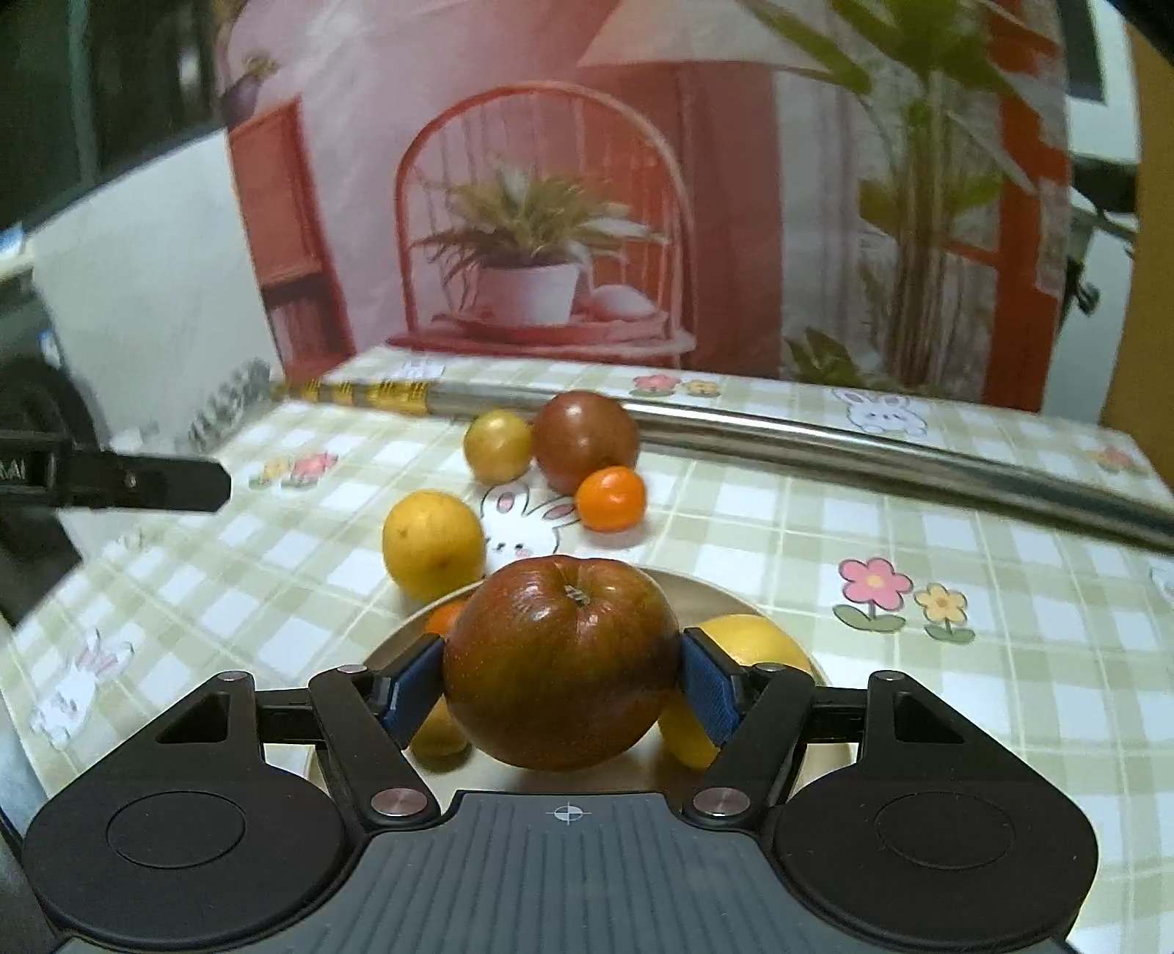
which farther the red apple or the large yellow fruit	the large yellow fruit
depth of the bowl	23.4 cm
the red apple breadth	5.5 cm
